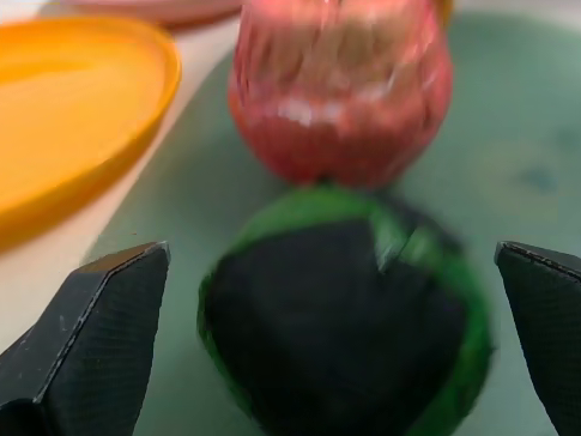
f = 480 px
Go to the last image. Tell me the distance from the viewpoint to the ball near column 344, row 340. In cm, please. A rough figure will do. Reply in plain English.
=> Somewhere near 8 cm.
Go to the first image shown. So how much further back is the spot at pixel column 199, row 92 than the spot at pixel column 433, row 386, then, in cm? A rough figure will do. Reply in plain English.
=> by 17 cm
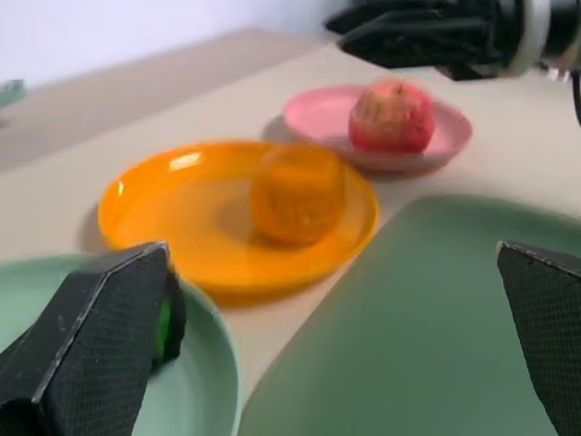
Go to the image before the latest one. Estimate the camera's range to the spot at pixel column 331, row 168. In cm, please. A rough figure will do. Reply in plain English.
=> I'd say 15 cm.
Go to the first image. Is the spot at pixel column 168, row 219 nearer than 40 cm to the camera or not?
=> yep
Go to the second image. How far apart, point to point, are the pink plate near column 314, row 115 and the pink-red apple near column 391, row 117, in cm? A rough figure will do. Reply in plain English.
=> Best guess: 13 cm.
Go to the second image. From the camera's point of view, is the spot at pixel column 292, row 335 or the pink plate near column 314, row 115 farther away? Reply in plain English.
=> I'd go with the pink plate near column 314, row 115.
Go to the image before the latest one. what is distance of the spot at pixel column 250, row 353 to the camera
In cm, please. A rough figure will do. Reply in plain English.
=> Around 8 cm.
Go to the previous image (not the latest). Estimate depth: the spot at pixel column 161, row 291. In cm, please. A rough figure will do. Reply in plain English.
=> Around 10 cm.
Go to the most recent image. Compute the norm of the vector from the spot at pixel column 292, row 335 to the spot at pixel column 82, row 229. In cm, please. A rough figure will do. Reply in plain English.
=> I get 17 cm.
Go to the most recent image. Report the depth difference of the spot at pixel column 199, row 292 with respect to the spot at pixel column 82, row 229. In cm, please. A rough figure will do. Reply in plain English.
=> That's about -8 cm.
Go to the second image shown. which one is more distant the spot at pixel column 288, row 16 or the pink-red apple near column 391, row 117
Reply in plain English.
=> Probably the spot at pixel column 288, row 16.
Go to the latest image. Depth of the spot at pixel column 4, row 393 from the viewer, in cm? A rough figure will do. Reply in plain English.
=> 6 cm or so.
